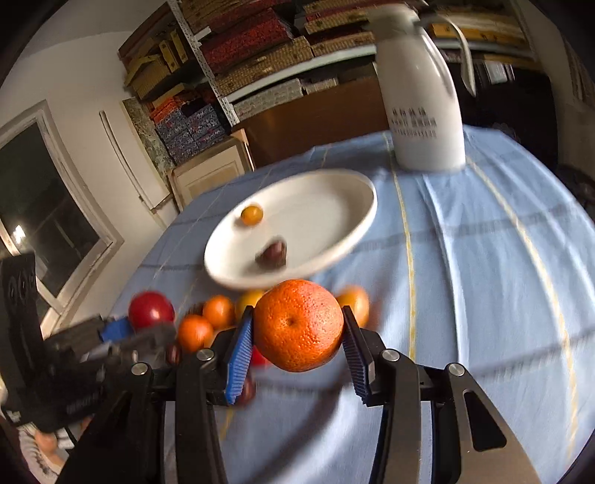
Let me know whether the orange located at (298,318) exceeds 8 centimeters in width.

no

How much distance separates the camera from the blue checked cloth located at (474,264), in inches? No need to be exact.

7 inches

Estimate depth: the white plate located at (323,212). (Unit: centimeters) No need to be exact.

34 centimeters

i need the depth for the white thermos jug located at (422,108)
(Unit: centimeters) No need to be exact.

26 centimeters

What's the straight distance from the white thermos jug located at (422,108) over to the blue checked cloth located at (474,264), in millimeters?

241 millimeters

